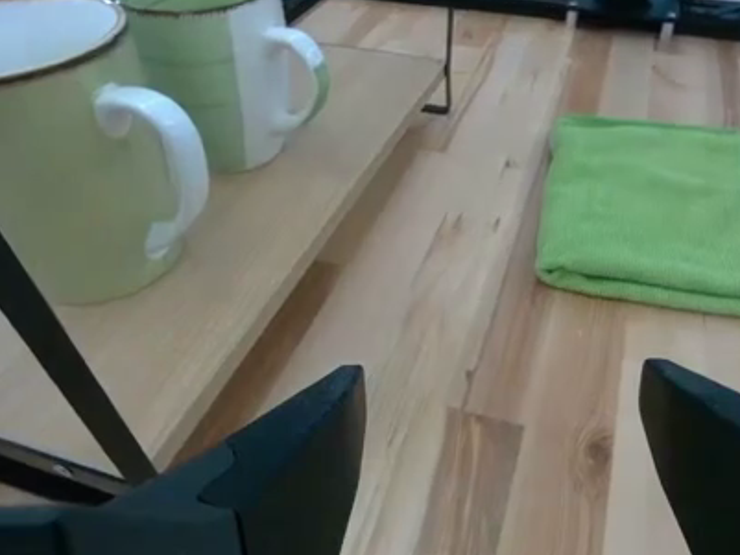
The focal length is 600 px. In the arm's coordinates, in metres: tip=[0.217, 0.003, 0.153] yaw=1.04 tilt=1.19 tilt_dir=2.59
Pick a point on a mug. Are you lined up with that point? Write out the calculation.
Mug: pixel (6, 74)
Going straight down, the gripper lands: below the image
Error right in the image ~ -0.168 m
Error up in the image ~ 0.139 m
Image right, in the arm's axes = (cos(yaw), sin(yaw)) = (cos(1.04), sin(1.04)) = (0.506, 0.862)
Image up, in the arm's axes = (-sin(yaw), cos(yaw)) = (-0.862, 0.506)
Move = error right * image right + error up * image up = -0.168 * (0.506, 0.862) + 0.139 * (-0.862, 0.506) = (-0.205, -0.074) m
Goal = tip + move = (0.217, 0.003) + (-0.205, -0.074) = (0.012, -0.071) m
Distance to move = sqrt((-0.205)**2 + (-0.074)**2) = 0.218 m
Lined up (within 0.02 m)? 0.218 >= 0.02, so no
